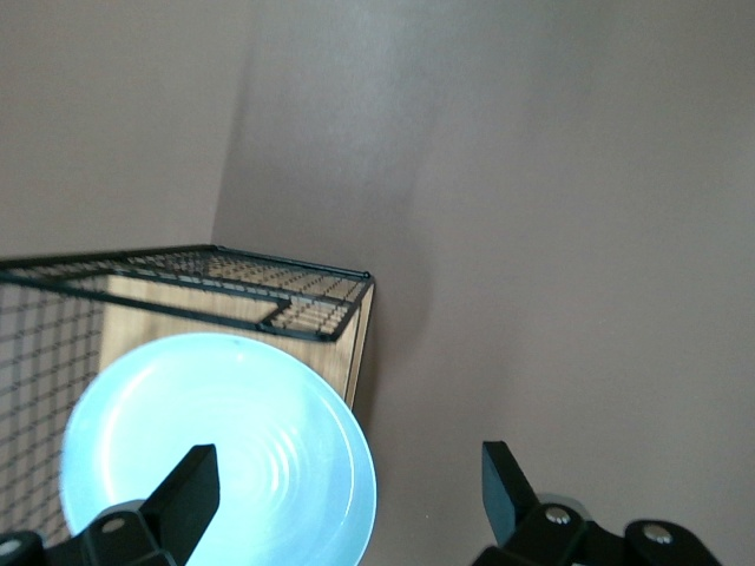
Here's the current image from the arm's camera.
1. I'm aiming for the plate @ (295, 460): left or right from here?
Left
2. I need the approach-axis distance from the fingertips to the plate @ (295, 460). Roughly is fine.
10 cm
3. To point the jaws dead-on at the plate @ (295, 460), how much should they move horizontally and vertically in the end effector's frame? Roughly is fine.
Left by 4 cm / down by 5 cm
